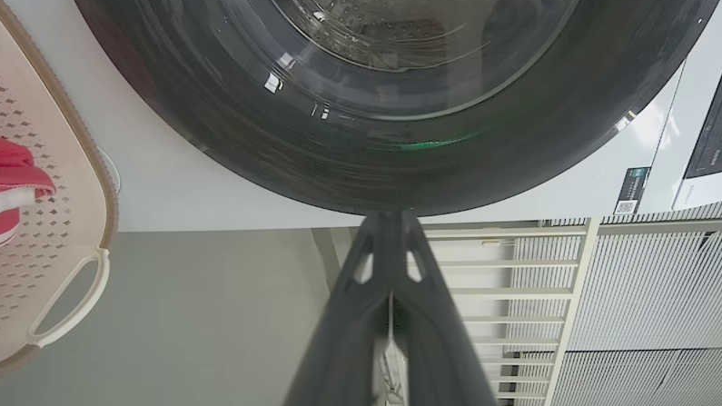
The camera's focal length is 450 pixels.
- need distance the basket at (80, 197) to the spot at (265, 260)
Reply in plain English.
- approx 80.8 centimetres
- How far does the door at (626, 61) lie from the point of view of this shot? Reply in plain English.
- I'd estimate 32.8 centimetres.
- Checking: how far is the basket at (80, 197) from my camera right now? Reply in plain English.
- 48.2 centimetres, roughly.
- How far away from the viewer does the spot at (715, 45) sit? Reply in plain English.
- About 34.1 centimetres.
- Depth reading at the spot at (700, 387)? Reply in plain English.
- The depth is 228.3 centimetres.
